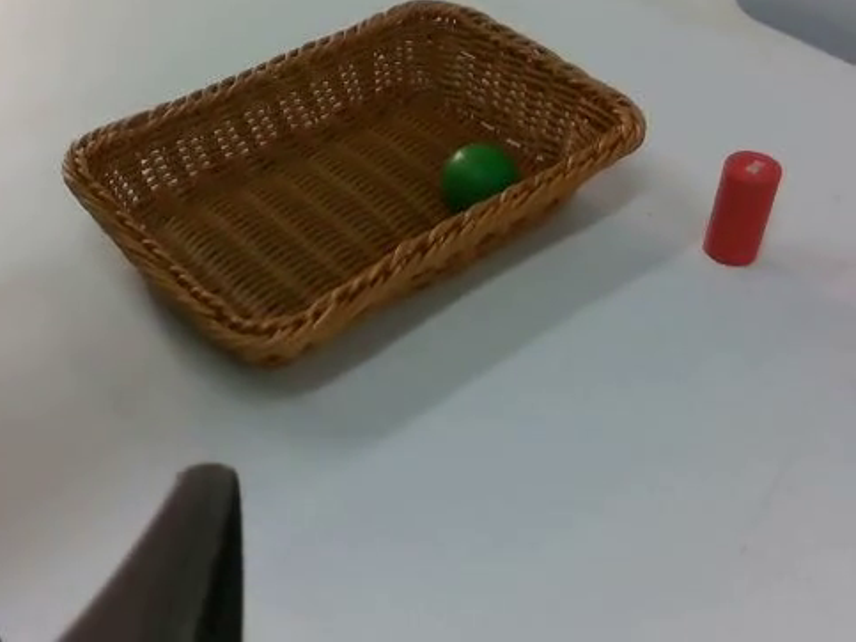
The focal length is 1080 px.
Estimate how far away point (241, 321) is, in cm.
49.9
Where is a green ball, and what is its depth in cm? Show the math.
Location: (477, 172)
Edges: (441, 188), (509, 157)
Size in pixels = sqrt((509 - 441)^2 + (188 - 157)^2) = 75 px
Real size ≈ 4.1 cm
Distance from the camera = focal length * real size / size in pixels = 1080 * 4.1 / 75 = 59.0 cm
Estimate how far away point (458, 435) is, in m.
0.52
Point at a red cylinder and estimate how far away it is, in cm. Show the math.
Location: (748, 181)
Edges: (727, 265), (757, 153)
Size in pixels = sqrt((757 - 727)^2 + (265 - 153)^2) = 116 px
Real size ≈ 6.6 cm
Distance from the camera = focal length * real size / size in pixels = 1080 * 6.6 / 116 = 61.4 cm
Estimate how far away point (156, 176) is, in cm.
62.8
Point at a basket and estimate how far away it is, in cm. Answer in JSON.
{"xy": [273, 197], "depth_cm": 64.5}
